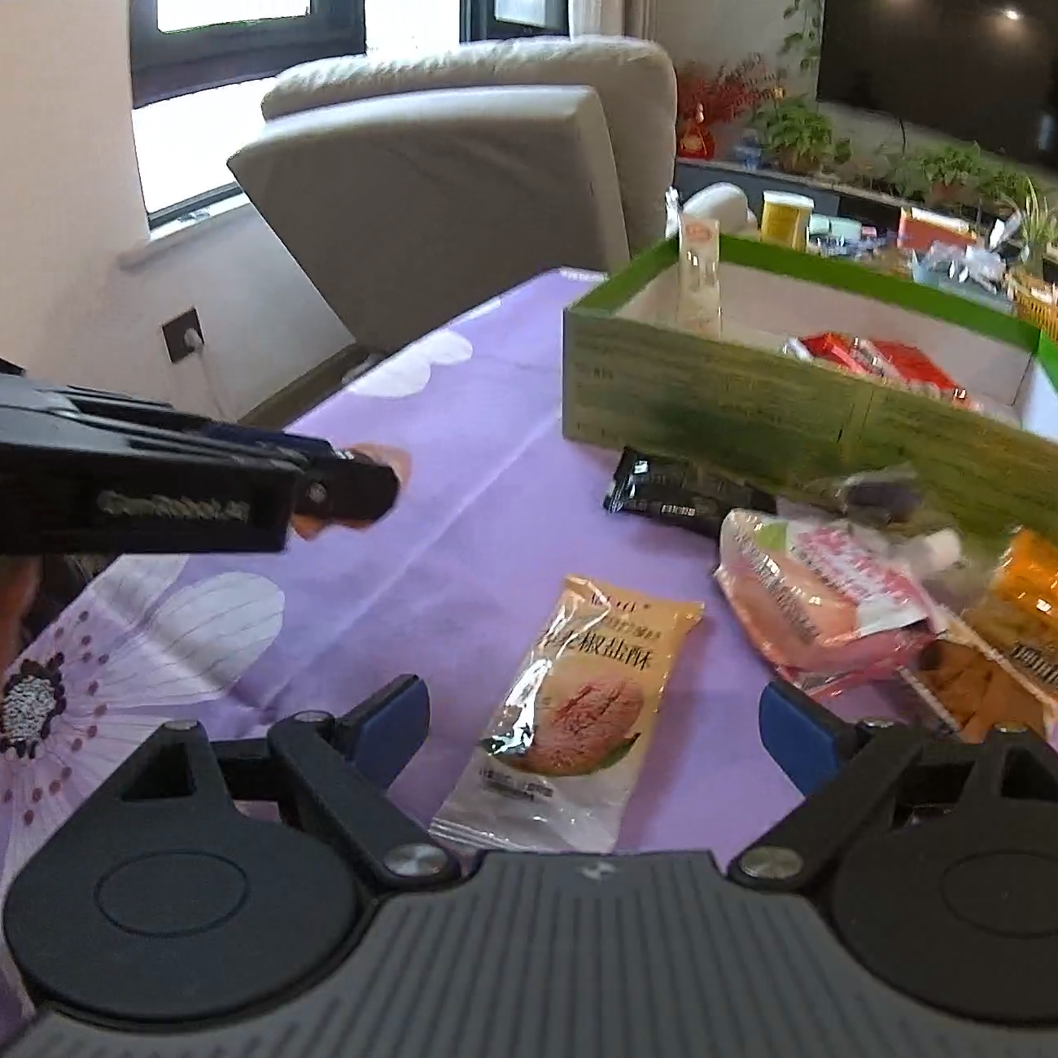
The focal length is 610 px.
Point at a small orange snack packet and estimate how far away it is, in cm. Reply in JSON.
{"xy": [548, 780], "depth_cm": 15.8}
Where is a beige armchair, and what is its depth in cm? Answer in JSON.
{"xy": [422, 185], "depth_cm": 59.8}
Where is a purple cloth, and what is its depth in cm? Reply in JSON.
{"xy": [445, 592], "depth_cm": 21.9}
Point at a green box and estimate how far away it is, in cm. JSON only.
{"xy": [752, 413], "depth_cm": 25.0}
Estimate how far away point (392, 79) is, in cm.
54.6
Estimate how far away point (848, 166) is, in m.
1.928
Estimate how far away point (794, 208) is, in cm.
84.1
